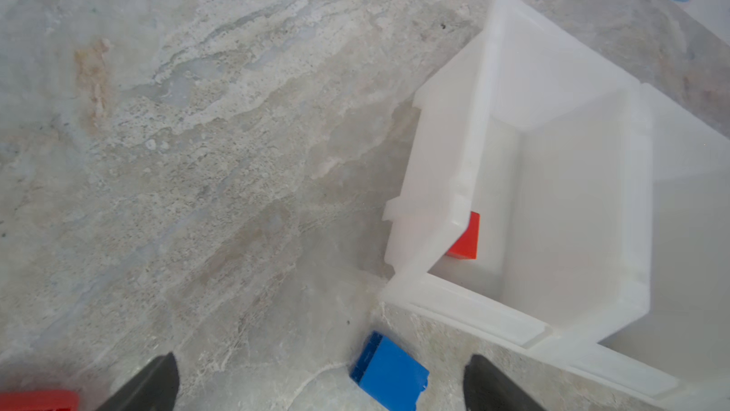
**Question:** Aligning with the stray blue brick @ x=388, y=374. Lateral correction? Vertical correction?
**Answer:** 4.0 cm to the right, 8.4 cm down

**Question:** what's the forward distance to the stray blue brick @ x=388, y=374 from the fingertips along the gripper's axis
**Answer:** About 5.5 cm

